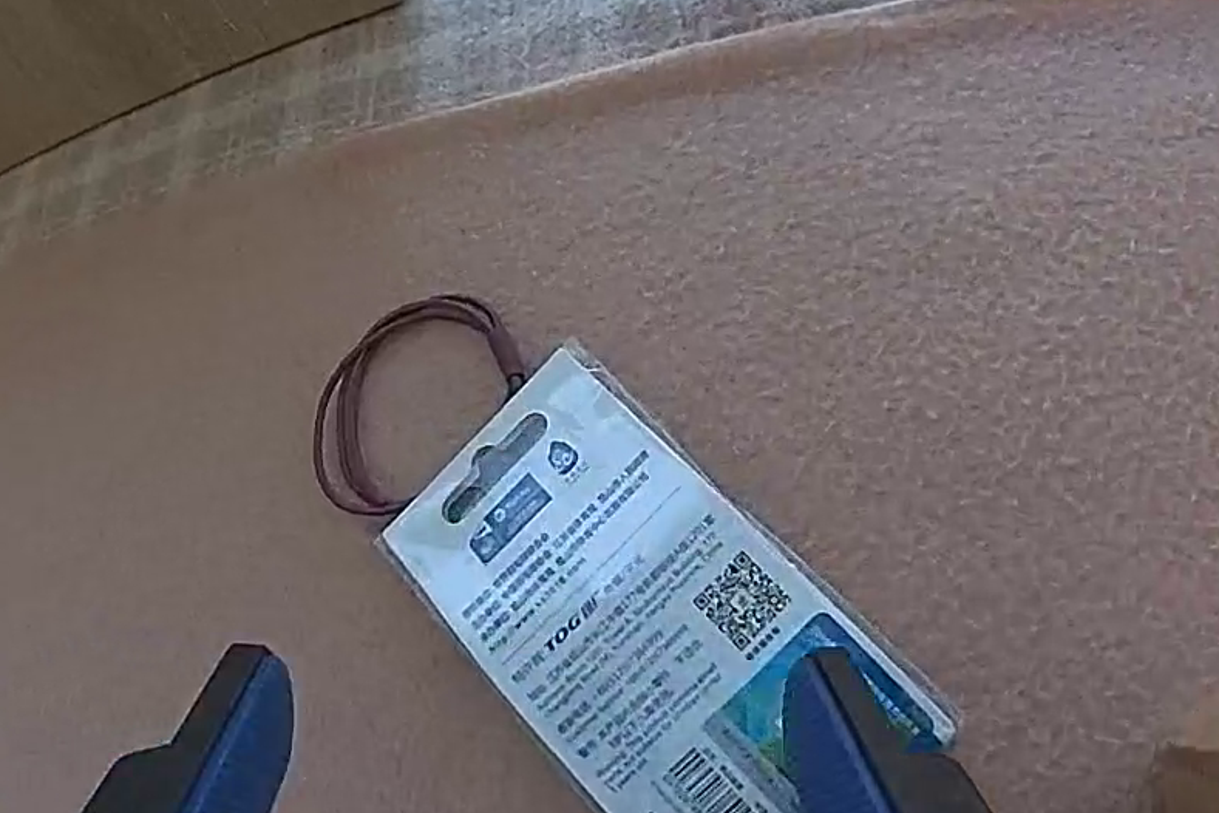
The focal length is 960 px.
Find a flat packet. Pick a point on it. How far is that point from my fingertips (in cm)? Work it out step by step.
Where the fingertips would meet: pixel (541, 679), depth ≈ 12.9 cm
Flat packet: pixel (638, 643), depth ≈ 16.8 cm
Forward = object depth − fingertip depth = 16.8 − 12.9 = 3.9 cm
Right of the fingertips ≈ 1.8 cm
Down from the fingertips ≈ 0.4 cm
Straight-line distance = √(forward² + right² + down²) = √(3.9² + 1.8² + 0.4²) = 4.3 cm
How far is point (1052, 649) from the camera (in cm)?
14.4
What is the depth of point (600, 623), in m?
0.17
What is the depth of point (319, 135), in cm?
26.6
